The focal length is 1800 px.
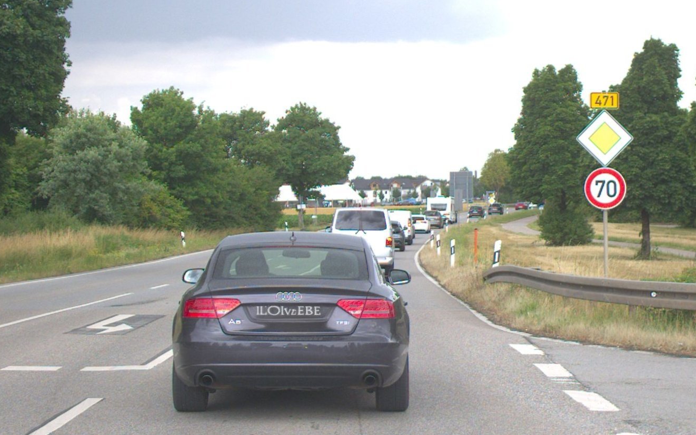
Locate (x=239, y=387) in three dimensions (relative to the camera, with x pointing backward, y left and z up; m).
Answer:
(-12.86, 0.77, -1.20)

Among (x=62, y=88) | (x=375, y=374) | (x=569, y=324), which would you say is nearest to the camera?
(x=375, y=374)

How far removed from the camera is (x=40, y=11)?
51518 millimetres

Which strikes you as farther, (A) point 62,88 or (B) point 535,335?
(A) point 62,88

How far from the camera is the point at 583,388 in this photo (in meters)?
16.2

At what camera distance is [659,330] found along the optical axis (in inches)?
833

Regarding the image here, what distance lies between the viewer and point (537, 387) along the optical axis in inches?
633

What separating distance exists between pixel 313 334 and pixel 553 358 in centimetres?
718

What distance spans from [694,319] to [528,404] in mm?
7195

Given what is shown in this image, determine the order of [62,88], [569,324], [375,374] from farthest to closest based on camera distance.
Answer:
[62,88] → [569,324] → [375,374]

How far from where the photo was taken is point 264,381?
41.7 ft

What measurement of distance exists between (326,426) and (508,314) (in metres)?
15.0

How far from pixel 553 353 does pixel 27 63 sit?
3358 centimetres

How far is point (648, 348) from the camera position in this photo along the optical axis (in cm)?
2060

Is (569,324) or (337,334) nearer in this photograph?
(337,334)

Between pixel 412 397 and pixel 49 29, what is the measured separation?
39.6m

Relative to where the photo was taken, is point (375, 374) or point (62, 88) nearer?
point (375, 374)

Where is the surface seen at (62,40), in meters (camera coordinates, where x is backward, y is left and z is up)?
(-52.22, 8.24, 5.08)

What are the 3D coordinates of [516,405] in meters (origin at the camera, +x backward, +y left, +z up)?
(-14.63, -1.37, -1.51)

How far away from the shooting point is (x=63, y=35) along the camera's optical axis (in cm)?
5213

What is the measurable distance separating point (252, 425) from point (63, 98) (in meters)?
40.0

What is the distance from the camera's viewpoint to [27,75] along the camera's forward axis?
51378 mm

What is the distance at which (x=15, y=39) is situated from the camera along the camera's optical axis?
50539 millimetres
